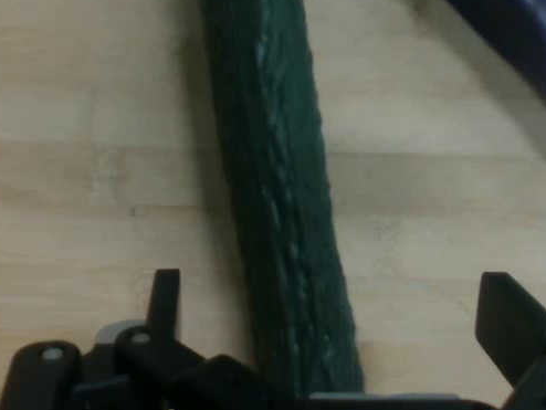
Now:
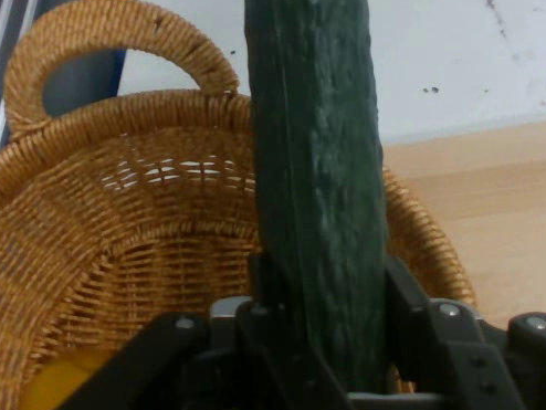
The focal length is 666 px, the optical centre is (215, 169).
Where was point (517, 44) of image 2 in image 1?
out of view
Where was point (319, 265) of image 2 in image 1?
moved
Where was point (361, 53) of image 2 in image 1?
moved
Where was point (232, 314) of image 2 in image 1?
on the gripper
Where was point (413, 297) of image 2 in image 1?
on the gripper
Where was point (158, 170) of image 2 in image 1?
out of view
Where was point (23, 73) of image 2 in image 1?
out of view
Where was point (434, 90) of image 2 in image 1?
out of view
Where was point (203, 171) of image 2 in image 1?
out of view
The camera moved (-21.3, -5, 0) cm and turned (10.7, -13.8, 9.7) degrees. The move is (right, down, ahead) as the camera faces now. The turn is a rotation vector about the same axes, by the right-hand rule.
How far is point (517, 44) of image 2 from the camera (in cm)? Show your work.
Match in image 1: out of view, so can't triangulate
Estimated depth ≈ 35.7 cm
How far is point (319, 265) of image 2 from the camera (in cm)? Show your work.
Match in image 1: it moved, so can't triangulate
Estimated depth ≈ 15.0 cm
